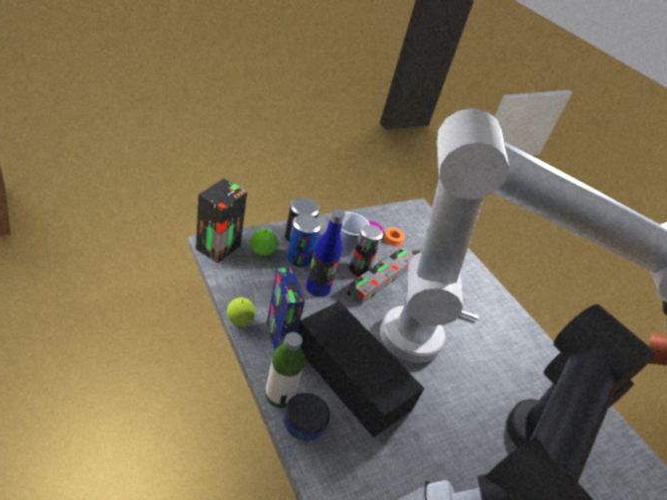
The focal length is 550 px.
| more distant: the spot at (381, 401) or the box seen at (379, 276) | The box seen at (379, 276) |
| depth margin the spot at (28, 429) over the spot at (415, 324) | 0.4 meters |
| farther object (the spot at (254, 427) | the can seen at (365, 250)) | The spot at (254, 427) |
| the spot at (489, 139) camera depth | 0.9 meters |
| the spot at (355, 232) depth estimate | 1.4 meters |
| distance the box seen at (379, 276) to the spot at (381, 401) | 0.4 meters |
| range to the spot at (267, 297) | 1.3 meters |
